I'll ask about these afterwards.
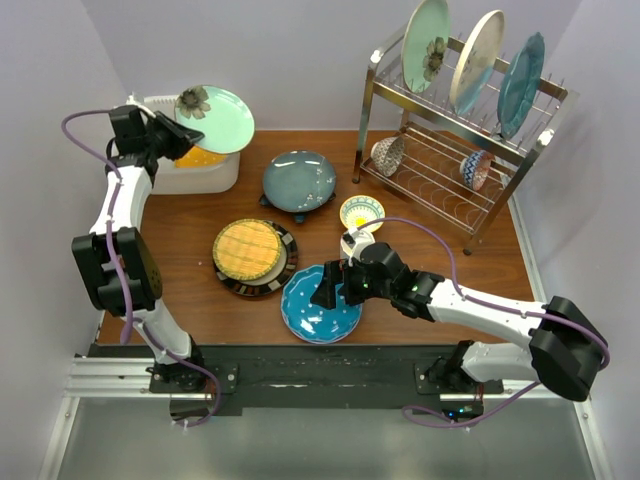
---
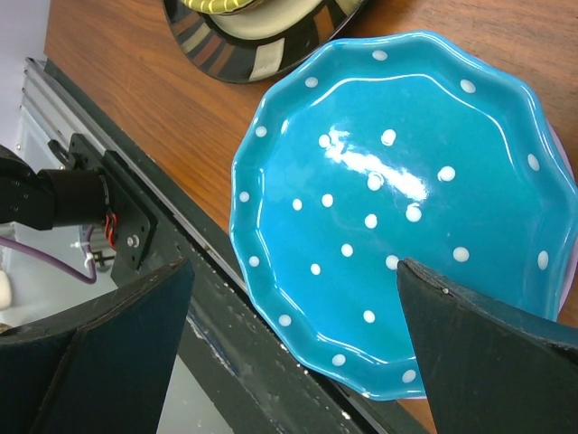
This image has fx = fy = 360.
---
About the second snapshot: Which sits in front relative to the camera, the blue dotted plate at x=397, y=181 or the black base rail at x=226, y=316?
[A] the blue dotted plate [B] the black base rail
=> A
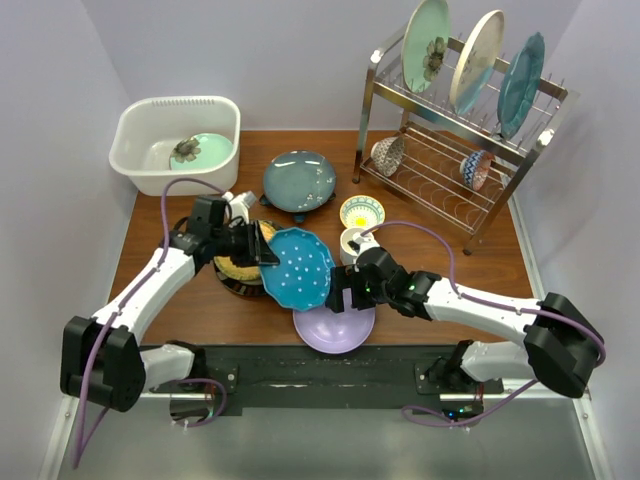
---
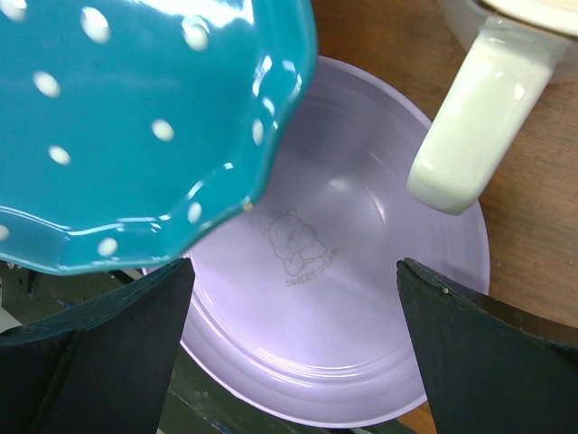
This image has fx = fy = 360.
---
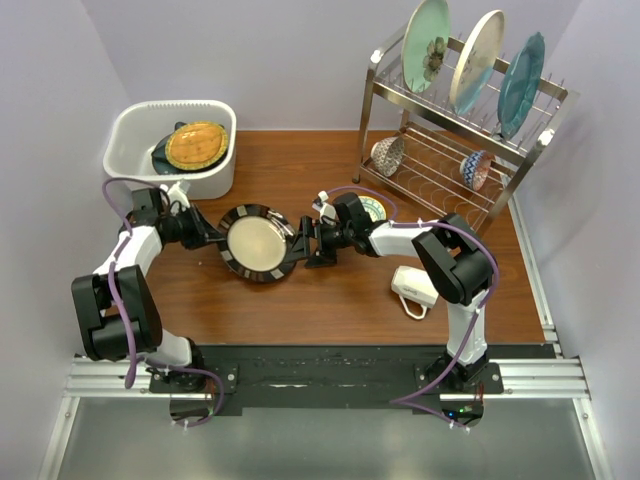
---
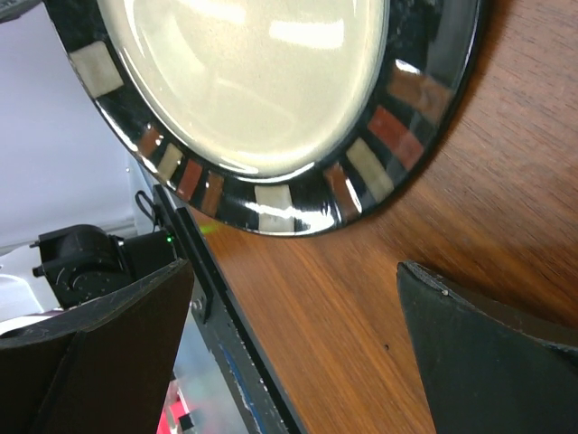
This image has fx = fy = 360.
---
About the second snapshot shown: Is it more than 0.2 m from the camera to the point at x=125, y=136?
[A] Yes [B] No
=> A
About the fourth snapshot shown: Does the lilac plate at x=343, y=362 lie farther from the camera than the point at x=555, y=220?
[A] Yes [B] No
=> A
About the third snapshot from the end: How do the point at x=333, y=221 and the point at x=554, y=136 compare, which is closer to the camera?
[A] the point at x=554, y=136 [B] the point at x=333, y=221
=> A
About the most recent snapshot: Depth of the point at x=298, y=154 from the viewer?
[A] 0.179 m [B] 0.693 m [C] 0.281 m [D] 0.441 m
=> A
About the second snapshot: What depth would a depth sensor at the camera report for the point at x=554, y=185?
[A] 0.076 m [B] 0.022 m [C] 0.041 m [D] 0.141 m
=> D
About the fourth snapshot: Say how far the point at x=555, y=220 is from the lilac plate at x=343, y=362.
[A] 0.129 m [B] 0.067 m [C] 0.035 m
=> A
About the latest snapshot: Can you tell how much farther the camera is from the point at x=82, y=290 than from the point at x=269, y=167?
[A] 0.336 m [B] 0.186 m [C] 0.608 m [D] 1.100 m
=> B
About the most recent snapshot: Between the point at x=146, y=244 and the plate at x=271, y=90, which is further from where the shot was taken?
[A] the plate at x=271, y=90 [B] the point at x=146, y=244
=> B
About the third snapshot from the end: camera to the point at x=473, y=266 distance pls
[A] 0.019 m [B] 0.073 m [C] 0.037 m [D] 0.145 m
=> D
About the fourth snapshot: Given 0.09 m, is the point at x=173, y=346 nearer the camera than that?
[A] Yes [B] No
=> B
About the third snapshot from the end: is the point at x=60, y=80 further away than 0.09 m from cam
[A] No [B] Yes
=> B
